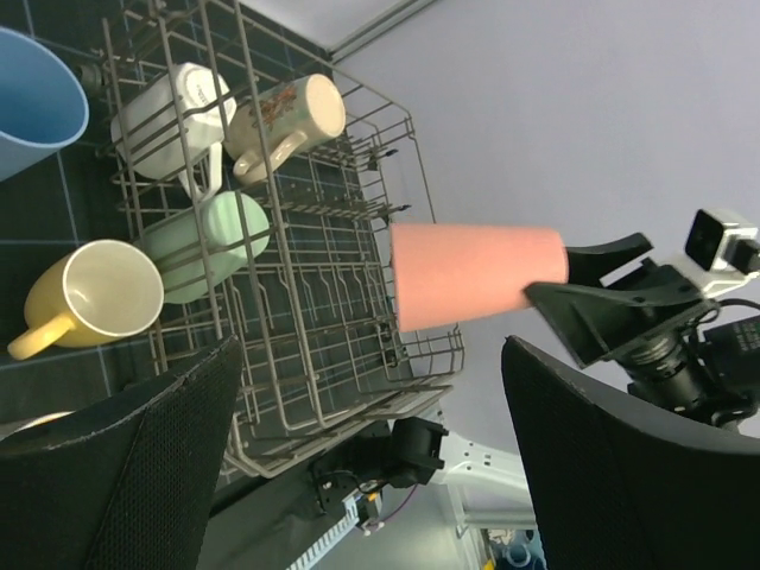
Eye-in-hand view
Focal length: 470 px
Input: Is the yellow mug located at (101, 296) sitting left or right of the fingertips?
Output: Left.
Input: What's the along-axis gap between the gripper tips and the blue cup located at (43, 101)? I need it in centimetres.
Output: About 27.0 cm.
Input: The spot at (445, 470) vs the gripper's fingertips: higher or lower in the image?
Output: Lower.
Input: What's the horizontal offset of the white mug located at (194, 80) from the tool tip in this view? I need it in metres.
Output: Left by 0.161 m.
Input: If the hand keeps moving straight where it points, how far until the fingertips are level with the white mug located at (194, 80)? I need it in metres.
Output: About 0.328 m.
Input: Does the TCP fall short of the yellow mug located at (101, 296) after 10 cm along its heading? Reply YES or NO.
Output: YES.
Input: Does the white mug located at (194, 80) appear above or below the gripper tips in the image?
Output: Above.
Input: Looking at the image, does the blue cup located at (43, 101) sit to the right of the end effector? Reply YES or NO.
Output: NO.
